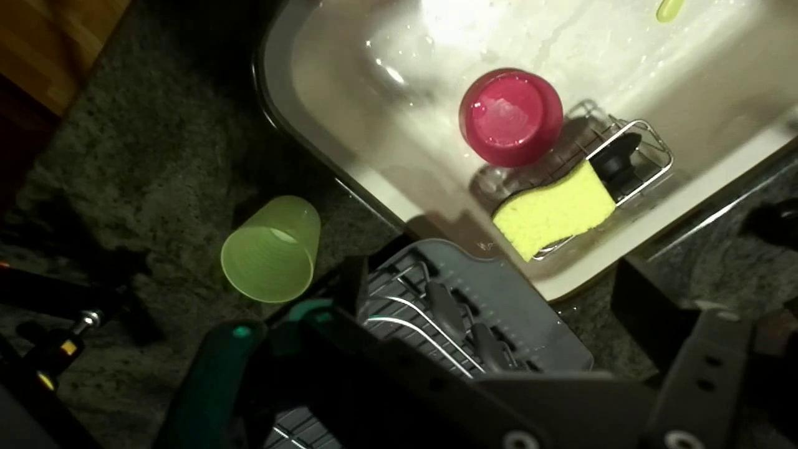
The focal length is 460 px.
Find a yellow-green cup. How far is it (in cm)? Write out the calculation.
Position in the image: (272, 250)
Endpoints: (236, 289), (320, 217)
Span in pixels = sqrt((320 - 236)**2 + (289 - 217)**2) = 111 px
Actual span ~ 9.6 cm
Depth = focal length * actual span / span in pixels = 460 * 9.6 / 111 = 39.8 cm
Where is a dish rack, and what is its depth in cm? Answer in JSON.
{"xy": [530, 314], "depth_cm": 46.1}
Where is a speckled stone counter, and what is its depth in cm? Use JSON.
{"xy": [168, 143], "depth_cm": 41.8}
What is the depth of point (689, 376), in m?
0.09
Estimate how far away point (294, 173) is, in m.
0.43
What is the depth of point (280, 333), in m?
0.12
